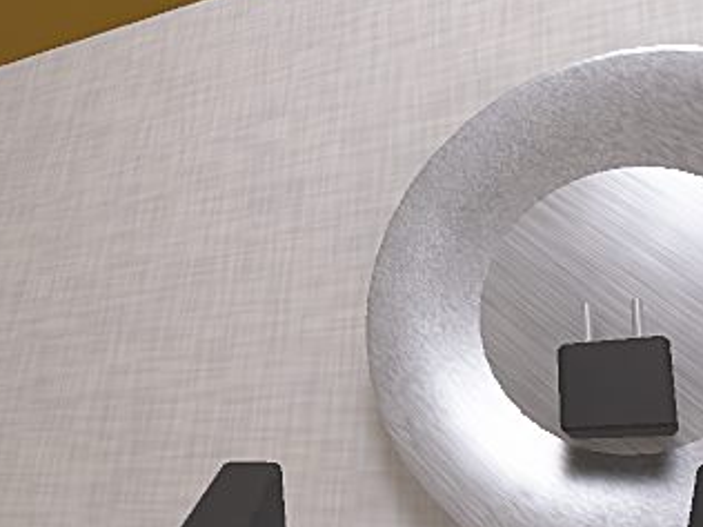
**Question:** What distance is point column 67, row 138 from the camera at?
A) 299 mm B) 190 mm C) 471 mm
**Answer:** C

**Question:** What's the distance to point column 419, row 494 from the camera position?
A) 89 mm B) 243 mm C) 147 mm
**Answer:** B

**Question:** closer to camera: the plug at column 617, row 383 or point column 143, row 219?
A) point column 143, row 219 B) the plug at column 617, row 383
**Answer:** B

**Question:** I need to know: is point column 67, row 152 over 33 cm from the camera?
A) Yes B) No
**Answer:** A

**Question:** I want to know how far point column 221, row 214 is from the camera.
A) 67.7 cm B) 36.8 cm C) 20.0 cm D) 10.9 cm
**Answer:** B

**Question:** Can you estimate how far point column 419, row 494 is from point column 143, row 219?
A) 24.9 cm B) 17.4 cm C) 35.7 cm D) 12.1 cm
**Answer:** A

